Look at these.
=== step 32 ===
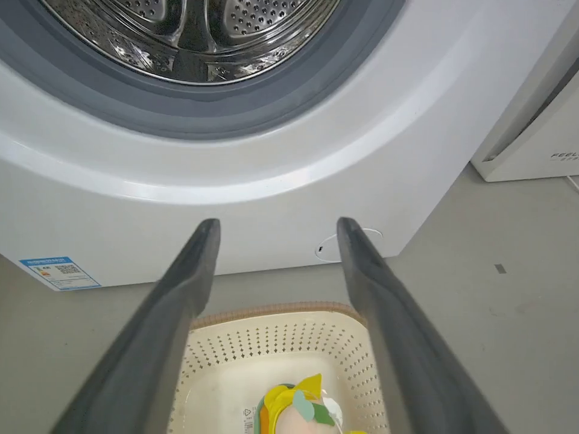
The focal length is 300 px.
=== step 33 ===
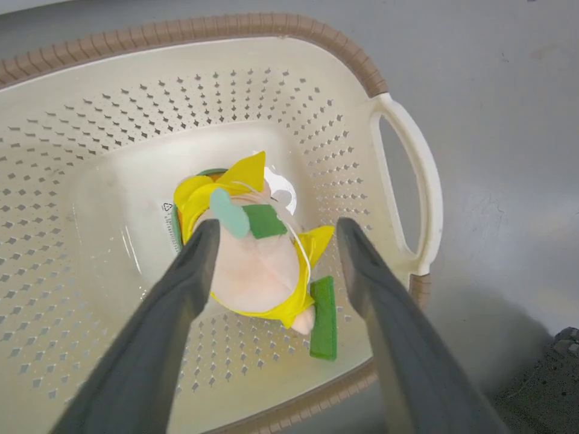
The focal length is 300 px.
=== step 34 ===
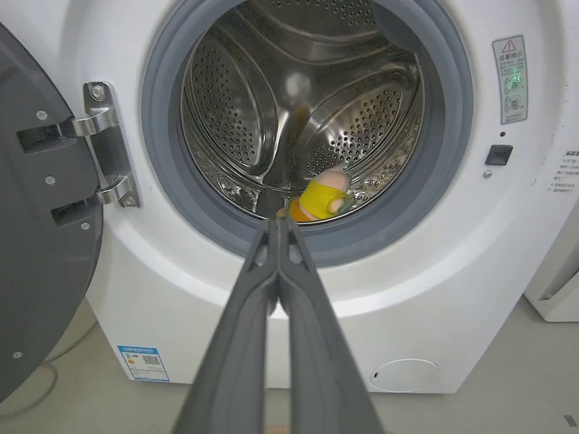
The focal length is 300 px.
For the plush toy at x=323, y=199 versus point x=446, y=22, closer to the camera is point x=446, y=22.
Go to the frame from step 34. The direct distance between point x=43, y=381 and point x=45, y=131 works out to 58 cm.
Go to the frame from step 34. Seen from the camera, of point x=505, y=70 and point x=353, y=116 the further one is point x=353, y=116.
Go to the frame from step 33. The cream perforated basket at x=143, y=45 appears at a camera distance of 17 cm.
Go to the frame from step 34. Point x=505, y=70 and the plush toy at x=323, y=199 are 31 cm apart.
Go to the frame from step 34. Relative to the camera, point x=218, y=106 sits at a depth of 59 cm.
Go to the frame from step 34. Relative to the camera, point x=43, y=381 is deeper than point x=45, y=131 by 31 cm.
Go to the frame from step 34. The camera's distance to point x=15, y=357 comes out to 30 cm.
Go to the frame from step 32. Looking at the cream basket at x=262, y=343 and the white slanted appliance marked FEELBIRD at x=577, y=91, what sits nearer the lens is the cream basket.
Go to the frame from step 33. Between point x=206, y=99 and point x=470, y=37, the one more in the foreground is point x=206, y=99.
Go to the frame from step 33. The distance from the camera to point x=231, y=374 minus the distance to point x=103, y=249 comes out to -6 cm.
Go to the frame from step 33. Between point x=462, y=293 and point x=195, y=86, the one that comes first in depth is point x=195, y=86.
